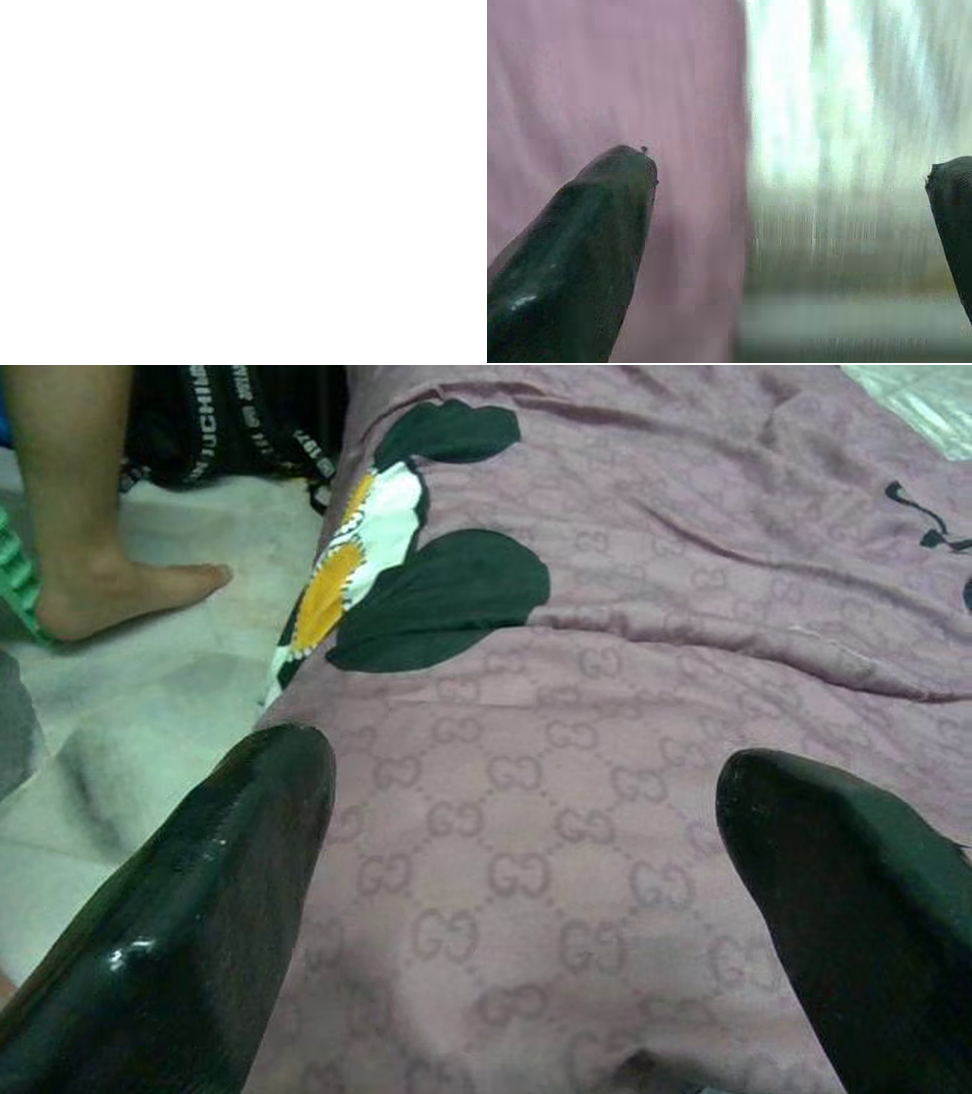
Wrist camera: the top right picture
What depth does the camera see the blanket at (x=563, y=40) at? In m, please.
0.196 m
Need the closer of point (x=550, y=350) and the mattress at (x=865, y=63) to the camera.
Point (x=550, y=350)
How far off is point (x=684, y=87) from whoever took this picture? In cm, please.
20.1 cm
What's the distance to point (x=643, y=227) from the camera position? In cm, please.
9.5 cm
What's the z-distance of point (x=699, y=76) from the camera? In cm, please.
20.5 cm
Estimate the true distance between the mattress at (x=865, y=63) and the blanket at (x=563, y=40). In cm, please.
15.3 cm
